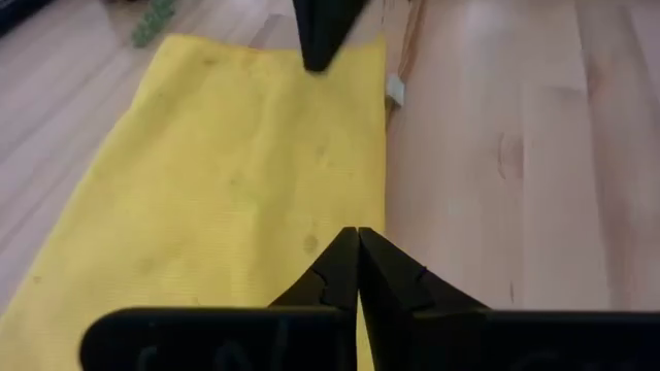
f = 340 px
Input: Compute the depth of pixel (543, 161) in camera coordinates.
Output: About 22 cm from the camera.
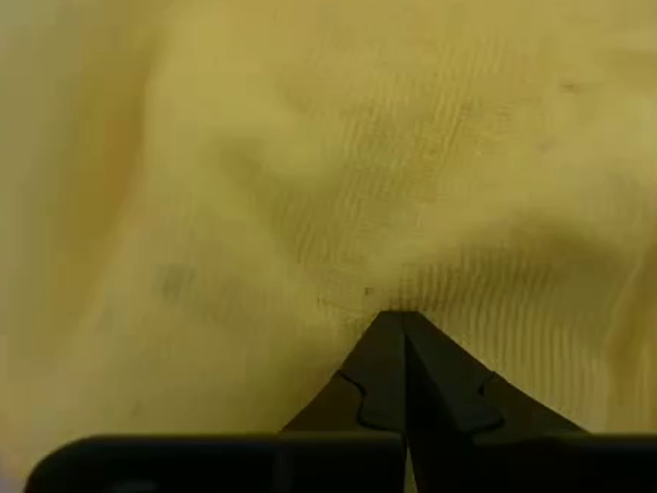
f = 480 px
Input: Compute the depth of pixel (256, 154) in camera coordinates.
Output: About 11 cm from the camera.
